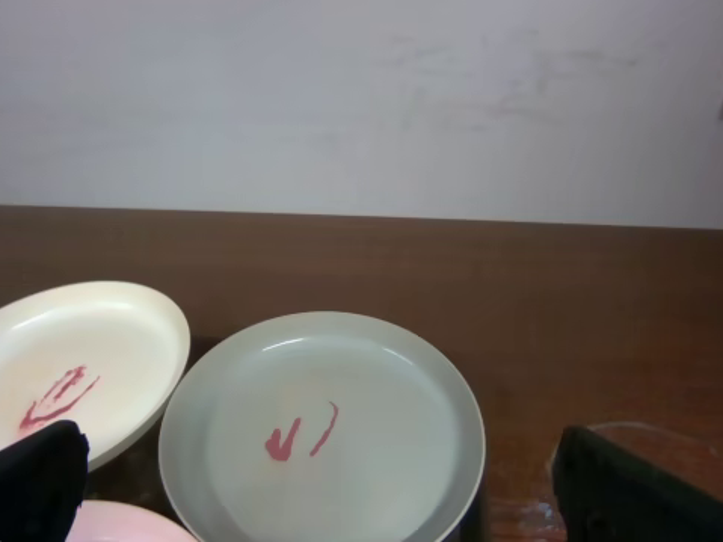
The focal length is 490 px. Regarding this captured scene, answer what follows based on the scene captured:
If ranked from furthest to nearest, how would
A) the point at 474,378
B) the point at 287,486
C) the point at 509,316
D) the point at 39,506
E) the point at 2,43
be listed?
the point at 2,43 → the point at 509,316 → the point at 474,378 → the point at 287,486 → the point at 39,506

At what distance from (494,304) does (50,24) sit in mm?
589

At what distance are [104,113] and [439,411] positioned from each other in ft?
1.78

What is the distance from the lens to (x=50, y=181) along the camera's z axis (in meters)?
0.63

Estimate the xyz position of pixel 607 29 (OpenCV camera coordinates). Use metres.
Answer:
(0.255, -0.252, 0.530)

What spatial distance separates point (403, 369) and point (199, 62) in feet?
1.43

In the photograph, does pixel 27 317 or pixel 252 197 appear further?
pixel 252 197

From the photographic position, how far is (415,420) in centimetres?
31.4

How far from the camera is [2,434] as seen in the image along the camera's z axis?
0.973 ft

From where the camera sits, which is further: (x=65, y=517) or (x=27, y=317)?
(x=27, y=317)

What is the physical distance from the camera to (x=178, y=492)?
251mm

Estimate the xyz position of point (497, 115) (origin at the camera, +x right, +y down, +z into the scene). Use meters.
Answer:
(0.155, -0.179, 0.576)

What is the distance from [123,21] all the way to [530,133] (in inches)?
19.26

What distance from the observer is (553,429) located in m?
0.33

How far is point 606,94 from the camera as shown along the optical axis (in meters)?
0.56

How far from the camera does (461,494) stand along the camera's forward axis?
25.9 centimetres

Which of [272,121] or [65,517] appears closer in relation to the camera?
[65,517]

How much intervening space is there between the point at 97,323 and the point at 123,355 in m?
0.05

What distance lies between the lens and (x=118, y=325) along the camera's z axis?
14.93 inches

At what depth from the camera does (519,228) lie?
61.3 cm

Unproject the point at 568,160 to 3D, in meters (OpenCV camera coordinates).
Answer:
(0.242, -0.130, 0.598)

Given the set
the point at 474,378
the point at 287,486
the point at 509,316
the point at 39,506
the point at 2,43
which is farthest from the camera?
the point at 2,43

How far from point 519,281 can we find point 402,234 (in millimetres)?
152
